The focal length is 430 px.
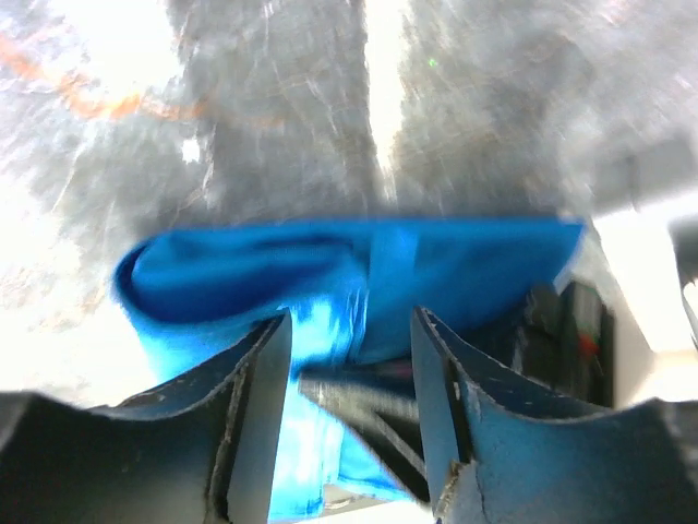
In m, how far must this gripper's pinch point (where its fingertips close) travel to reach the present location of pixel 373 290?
0.02

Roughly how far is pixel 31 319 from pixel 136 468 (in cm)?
13.7

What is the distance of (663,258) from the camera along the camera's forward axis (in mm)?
84

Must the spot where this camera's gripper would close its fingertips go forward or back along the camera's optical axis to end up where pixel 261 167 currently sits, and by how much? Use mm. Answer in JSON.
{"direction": "back", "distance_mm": 24}

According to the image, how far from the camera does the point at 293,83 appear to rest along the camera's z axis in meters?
0.11

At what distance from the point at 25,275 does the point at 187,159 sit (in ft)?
0.23

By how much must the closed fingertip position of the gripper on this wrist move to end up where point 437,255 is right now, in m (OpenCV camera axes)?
(0.033, -0.022, 0.014)

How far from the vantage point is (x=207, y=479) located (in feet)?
0.21

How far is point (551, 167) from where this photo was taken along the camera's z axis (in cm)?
14.6

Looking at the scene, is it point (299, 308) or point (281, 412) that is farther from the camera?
point (299, 308)

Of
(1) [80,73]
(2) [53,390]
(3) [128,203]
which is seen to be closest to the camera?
(1) [80,73]

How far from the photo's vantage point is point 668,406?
0.03 meters

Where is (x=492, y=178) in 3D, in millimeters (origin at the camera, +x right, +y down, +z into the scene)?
(47, -29, 145)

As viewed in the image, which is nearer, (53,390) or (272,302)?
(272,302)

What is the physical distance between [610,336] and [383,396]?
0.273 feet

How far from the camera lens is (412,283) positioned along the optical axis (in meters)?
0.17

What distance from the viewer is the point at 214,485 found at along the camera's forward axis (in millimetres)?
69

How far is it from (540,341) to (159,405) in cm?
10.9

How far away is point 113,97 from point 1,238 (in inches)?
2.42

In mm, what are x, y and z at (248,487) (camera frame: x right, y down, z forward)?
(-23, 47, 89)

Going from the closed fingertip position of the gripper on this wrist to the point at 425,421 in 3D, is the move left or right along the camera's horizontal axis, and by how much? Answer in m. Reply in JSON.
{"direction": "right", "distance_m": 0.021}

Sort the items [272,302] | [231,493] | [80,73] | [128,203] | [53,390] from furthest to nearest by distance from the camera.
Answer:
[53,390]
[272,302]
[128,203]
[80,73]
[231,493]

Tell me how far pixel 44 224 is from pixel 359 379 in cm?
12.6

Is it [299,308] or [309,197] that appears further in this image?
[299,308]

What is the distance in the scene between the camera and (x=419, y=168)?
5.36 inches

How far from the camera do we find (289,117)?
115 millimetres

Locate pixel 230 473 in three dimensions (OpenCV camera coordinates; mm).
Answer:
(-23, 38, 77)
